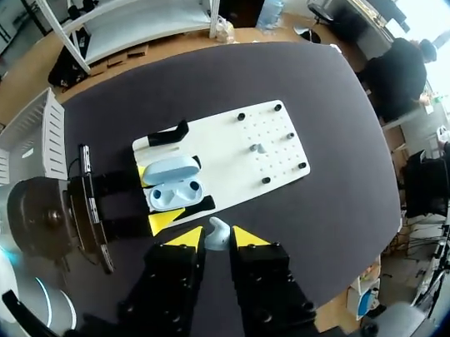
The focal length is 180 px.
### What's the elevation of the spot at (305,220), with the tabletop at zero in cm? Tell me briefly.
Measured up from the tabletop, the spot at (305,220) is at 0.0 centimetres.

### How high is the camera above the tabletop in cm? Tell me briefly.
The camera is 29.3 centimetres above the tabletop.

